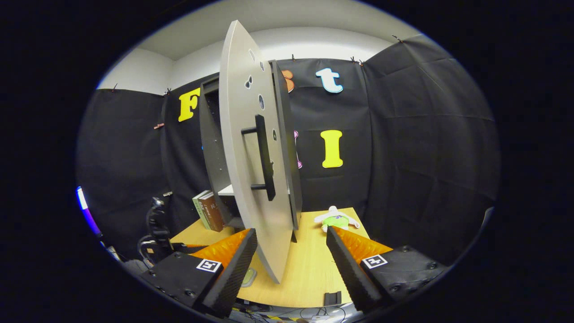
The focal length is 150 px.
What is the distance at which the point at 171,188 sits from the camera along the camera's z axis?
1.858ft

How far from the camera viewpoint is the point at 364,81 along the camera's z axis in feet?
1.240

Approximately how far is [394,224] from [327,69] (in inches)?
25.01

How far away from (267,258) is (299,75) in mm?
520

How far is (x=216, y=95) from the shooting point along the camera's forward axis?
27.4cm

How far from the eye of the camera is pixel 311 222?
1.197ft

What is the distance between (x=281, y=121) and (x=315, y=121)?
0.767 feet

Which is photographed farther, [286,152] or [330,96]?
[330,96]

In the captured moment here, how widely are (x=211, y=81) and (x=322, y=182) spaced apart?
17.97 inches

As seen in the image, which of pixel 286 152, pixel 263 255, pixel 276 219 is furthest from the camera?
pixel 286 152

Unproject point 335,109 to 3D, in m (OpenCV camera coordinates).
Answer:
(0.151, -0.200, 0.410)

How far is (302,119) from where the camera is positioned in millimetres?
418

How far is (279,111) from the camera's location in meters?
0.215

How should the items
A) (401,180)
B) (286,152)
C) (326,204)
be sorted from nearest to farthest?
(286,152) → (401,180) → (326,204)

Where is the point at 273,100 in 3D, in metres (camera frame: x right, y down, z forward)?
(-0.022, -0.114, 0.202)

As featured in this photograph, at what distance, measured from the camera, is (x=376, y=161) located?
0.415m

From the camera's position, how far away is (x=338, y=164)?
44.4cm

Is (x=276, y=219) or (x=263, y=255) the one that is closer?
(x=263, y=255)

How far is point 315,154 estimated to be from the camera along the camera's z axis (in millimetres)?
439

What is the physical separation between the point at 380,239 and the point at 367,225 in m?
0.095

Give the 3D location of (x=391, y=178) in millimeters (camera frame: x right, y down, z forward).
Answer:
(323, 49, 364)

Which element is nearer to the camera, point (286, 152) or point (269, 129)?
point (269, 129)

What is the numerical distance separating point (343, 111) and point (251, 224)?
0.450 metres
